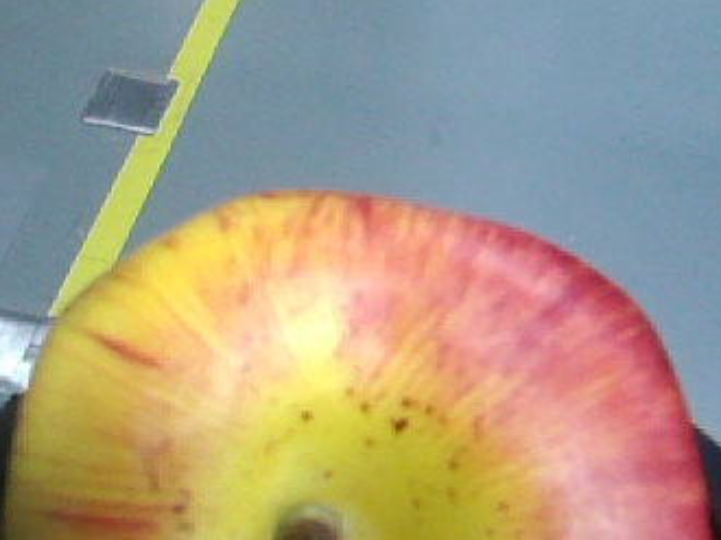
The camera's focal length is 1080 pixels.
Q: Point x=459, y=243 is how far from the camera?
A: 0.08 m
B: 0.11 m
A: B
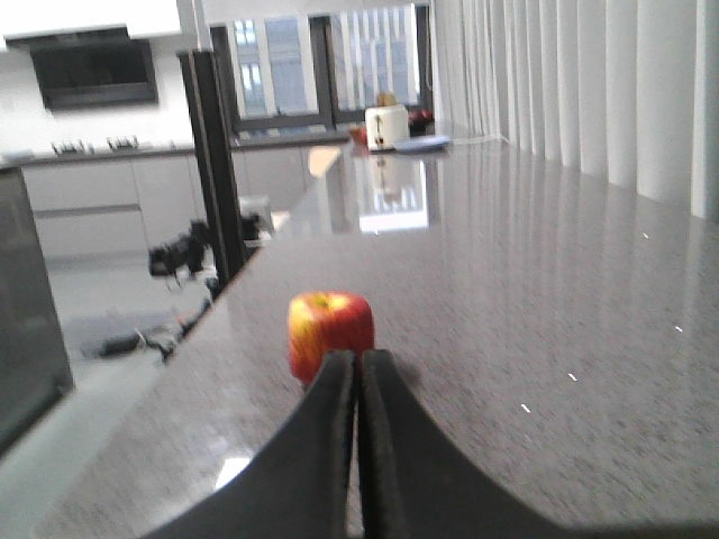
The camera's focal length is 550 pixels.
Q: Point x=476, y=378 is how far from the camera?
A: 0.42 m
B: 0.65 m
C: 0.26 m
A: A
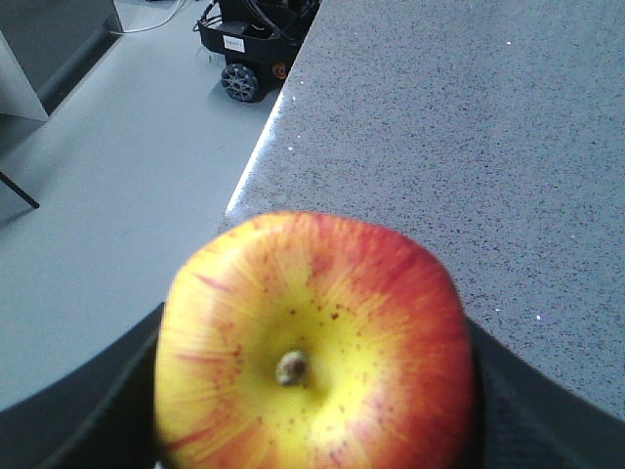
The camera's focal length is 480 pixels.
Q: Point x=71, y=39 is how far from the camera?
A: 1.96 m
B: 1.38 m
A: A
